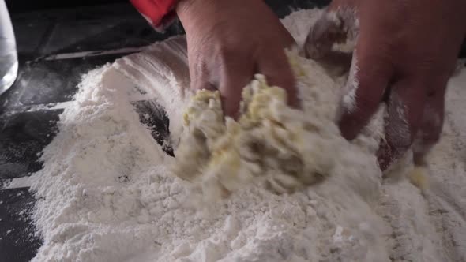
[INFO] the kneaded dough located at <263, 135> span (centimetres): 13.5
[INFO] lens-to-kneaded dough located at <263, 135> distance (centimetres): 45.8
